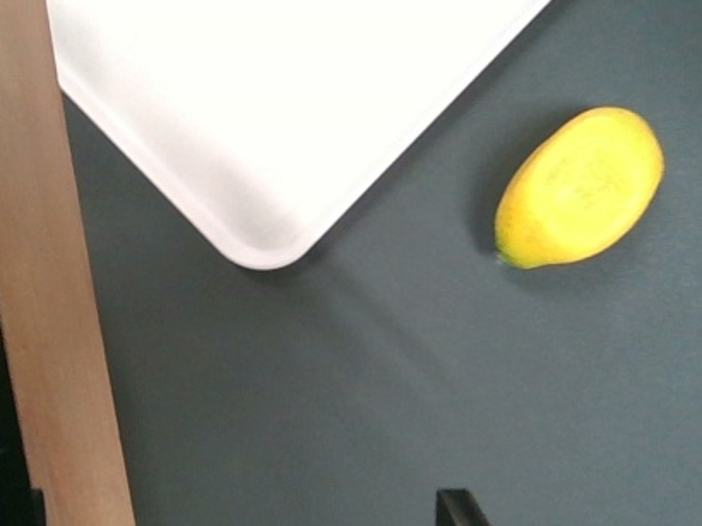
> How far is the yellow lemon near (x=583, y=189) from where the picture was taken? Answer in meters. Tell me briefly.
From where the picture was taken, the yellow lemon near (x=583, y=189) is about 0.292 m away.
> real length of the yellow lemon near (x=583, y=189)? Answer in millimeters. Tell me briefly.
End to end, the yellow lemon near (x=583, y=189) spans about 85 mm.
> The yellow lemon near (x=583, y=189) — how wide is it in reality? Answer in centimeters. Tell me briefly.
The real-world width of the yellow lemon near (x=583, y=189) is close to 5.4 cm.
